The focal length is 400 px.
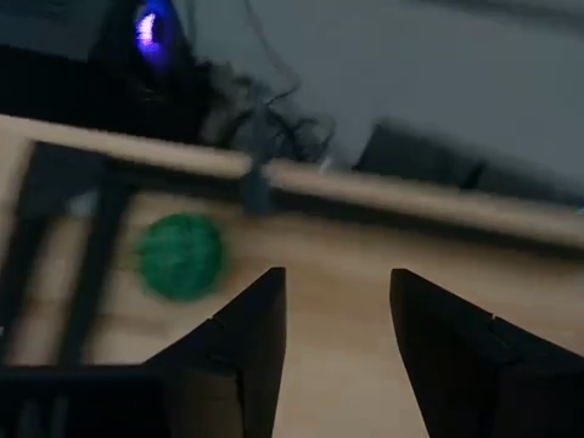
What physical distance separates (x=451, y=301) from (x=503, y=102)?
1.475 m

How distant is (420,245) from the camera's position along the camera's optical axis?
1.030 feet

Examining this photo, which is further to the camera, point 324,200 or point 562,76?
point 562,76

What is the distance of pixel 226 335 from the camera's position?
6.8cm

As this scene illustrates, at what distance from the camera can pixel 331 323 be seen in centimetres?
30.2

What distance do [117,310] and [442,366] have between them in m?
0.282

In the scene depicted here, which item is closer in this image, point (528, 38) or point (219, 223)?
point (219, 223)

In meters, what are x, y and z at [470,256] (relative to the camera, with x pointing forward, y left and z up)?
(0.312, -0.144, -0.030)

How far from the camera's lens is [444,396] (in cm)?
7.4

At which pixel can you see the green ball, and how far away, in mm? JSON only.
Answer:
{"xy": [181, 253], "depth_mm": 257}

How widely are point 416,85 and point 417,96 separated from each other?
4.1 cm

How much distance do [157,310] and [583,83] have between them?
63.85 inches

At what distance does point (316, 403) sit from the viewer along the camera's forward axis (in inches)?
11.50

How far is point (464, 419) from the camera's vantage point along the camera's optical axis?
67mm

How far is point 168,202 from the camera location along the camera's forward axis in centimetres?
31.9

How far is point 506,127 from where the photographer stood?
51.18 inches

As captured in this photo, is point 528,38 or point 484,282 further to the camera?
point 528,38

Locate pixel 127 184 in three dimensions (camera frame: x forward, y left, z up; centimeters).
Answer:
(30.2, 12.5, 2.6)
